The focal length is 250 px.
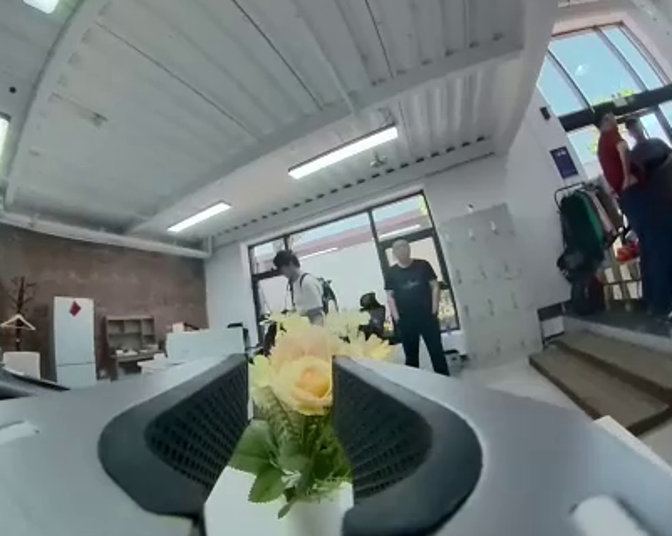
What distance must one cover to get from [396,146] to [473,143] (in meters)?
1.243

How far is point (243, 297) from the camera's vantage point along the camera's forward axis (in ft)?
14.878

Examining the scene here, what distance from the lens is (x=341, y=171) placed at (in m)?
3.396

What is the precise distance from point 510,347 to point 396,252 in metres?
1.775

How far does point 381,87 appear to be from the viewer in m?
1.870

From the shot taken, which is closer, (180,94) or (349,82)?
(180,94)

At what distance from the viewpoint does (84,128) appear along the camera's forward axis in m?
1.336

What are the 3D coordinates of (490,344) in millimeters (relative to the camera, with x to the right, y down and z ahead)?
(1765, 892, 2757)

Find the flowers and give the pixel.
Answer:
(305, 389)

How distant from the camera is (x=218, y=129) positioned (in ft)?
6.502

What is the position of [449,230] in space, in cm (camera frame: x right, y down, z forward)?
(138.6, -42.5, 299.2)

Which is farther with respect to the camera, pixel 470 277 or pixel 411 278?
pixel 470 277

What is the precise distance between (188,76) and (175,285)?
3.929m

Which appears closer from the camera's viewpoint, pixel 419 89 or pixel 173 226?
pixel 419 89

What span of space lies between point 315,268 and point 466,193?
2671 mm

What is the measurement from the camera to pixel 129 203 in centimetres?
273.7

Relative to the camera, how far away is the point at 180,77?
131.2 centimetres

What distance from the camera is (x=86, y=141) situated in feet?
4.842
